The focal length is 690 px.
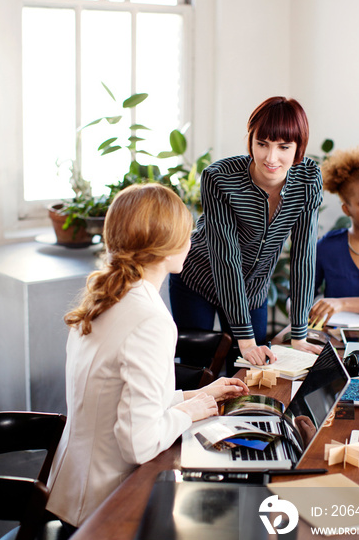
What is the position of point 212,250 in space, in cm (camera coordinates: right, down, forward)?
(11, -6, 227)

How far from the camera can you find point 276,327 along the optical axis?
439 cm

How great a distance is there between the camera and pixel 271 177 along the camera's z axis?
215 cm

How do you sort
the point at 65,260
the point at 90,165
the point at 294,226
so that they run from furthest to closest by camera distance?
1. the point at 90,165
2. the point at 65,260
3. the point at 294,226

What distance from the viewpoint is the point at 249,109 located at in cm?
427

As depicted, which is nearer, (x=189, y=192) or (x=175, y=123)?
(x=189, y=192)

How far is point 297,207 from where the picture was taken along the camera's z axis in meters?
2.26

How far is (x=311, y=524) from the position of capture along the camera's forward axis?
1206 millimetres

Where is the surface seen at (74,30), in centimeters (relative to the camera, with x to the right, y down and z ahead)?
(-60, -136, 392)

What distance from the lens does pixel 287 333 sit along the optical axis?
242cm

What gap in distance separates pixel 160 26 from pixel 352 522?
138 inches

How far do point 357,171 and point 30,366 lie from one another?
1586 mm

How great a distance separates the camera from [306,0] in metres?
4.15

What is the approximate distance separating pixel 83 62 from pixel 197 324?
6.75 feet

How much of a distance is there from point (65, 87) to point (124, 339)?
282 centimetres

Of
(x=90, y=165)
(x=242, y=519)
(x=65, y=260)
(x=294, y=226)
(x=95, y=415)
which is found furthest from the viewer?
(x=90, y=165)

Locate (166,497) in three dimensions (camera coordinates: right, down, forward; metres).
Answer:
(-0.02, 0.41, 1.28)

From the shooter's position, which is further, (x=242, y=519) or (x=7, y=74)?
(x=7, y=74)

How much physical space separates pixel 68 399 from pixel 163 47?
302cm

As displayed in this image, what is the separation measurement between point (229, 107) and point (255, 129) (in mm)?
2122

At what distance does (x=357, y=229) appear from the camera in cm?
279

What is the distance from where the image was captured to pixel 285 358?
83.4 inches

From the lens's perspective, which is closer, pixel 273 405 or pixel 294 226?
pixel 273 405
